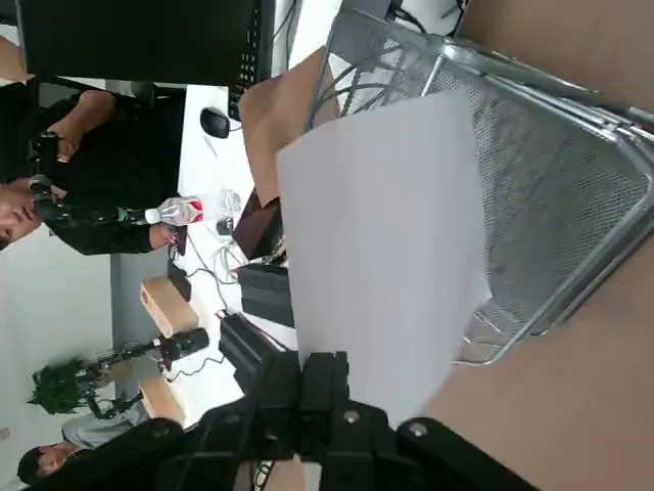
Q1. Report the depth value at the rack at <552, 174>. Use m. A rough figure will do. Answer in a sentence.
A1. Its depth is about 0.35 m.

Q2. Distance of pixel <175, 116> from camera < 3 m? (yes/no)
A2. yes

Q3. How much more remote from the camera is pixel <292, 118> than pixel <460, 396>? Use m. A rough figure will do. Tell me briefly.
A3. Estimated 0.11 m.

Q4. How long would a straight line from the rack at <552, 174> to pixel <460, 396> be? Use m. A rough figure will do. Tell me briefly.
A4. Somewhere around 0.44 m.

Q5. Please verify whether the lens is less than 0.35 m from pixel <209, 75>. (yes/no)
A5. no

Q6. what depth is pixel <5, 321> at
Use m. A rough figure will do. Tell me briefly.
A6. Looks like 4.03 m.

